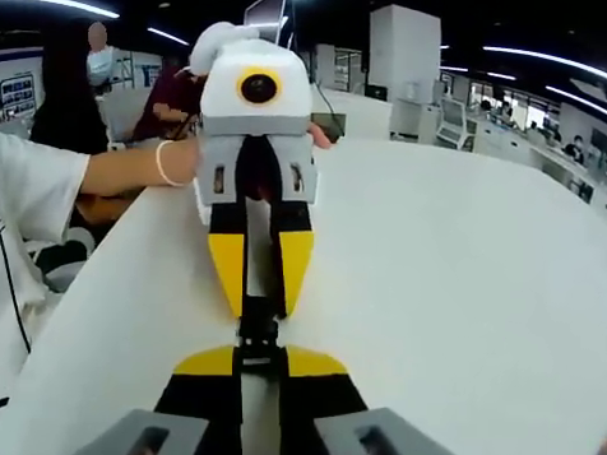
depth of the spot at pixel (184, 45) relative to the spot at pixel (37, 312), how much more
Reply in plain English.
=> Just about 412.3 centimetres.
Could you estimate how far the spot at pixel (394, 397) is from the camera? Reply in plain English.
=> Roughly 10.8 centimetres.
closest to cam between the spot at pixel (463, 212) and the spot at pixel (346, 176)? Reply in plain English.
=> The spot at pixel (463, 212) is nearer.
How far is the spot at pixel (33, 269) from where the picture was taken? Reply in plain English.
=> The depth is 24.9 centimetres.
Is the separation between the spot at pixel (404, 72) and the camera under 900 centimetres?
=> yes
